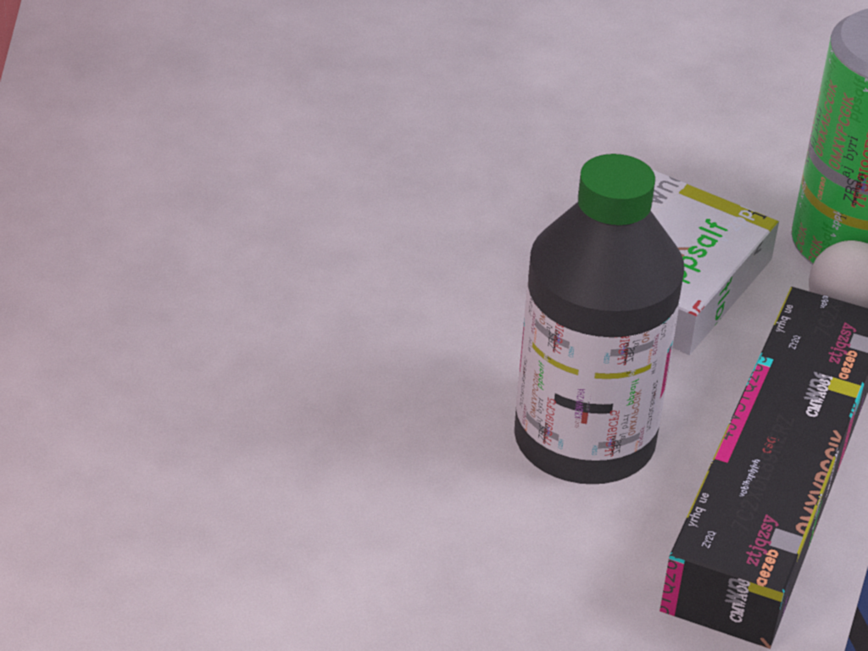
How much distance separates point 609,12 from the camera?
1136mm

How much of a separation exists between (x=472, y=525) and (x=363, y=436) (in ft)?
0.232

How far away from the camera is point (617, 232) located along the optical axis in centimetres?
77.8

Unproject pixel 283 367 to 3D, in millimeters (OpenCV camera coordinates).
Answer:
(-69, 19, 896)

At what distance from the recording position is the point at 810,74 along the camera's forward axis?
1096 mm

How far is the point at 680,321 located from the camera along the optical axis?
904mm

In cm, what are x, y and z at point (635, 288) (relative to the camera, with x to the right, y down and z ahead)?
(8.0, -1.5, 78.2)

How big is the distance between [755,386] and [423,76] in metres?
0.319

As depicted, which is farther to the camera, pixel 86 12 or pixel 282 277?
pixel 86 12

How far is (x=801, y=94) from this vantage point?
3.544 feet

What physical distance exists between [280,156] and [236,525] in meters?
0.262

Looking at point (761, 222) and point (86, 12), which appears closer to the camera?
point (761, 222)

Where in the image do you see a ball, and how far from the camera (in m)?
(842, 273), 0.909 m

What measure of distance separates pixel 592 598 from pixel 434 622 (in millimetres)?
66

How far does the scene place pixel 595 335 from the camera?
0.791 meters

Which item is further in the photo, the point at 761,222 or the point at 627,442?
the point at 761,222

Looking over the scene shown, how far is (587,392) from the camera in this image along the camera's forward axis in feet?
2.663

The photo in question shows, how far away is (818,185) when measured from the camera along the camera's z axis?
0.936 meters
